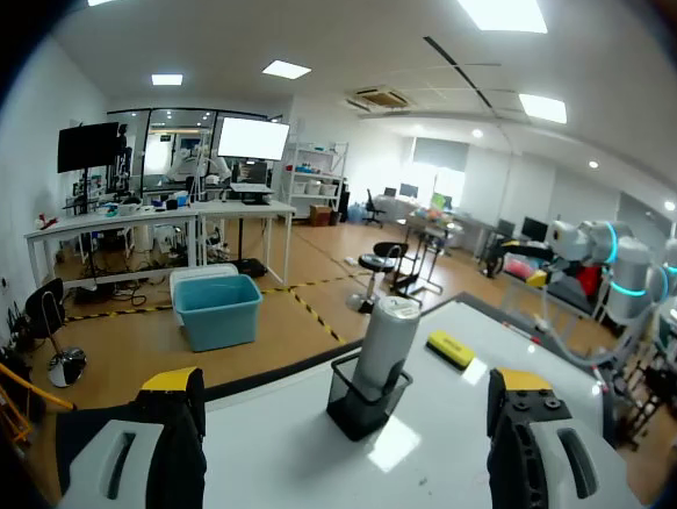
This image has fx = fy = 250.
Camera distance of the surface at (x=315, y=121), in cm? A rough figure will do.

455 cm.

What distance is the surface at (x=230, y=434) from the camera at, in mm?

232 mm.

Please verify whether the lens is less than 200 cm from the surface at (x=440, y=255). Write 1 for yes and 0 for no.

0

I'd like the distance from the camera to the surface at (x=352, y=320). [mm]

1943 mm.

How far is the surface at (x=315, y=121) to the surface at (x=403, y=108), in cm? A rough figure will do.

179 cm.

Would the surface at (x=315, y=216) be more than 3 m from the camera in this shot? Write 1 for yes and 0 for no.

1

